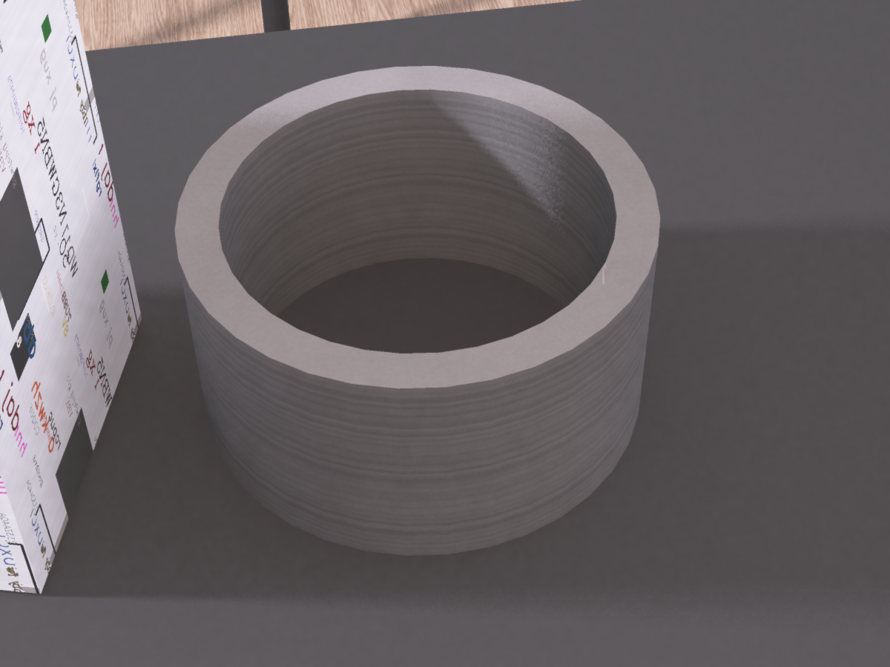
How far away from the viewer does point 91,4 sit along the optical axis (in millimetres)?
1798

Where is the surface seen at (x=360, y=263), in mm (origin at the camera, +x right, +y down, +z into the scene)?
(-19, -16, 358)

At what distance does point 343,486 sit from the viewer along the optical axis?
0.953ft

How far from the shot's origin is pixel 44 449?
0.29 m

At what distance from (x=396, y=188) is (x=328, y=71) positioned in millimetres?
78

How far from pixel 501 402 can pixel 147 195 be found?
0.14 meters

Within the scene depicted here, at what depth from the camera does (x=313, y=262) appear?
1.146ft

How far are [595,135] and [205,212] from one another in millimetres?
79

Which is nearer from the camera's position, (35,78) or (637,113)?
(35,78)

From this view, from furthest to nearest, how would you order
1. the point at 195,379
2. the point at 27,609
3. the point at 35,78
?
the point at 195,379
the point at 27,609
the point at 35,78

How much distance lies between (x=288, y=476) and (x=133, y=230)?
0.10 meters

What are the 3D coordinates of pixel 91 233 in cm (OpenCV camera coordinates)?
(-7.0, -2.0, 30.8)

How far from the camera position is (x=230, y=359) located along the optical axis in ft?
0.93

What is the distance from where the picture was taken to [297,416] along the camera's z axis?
281 millimetres

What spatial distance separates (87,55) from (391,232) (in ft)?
0.38

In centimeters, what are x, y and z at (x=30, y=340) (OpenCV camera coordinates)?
(-7.4, 0.1, 27.9)

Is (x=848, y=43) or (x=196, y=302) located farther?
(x=848, y=43)

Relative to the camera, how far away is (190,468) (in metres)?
0.32

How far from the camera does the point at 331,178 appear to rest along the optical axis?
337 millimetres

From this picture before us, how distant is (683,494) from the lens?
31.2 cm

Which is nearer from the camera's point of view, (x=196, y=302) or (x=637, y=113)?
(x=196, y=302)

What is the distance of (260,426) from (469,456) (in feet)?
0.13

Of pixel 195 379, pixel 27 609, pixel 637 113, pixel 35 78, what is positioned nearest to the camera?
pixel 35 78
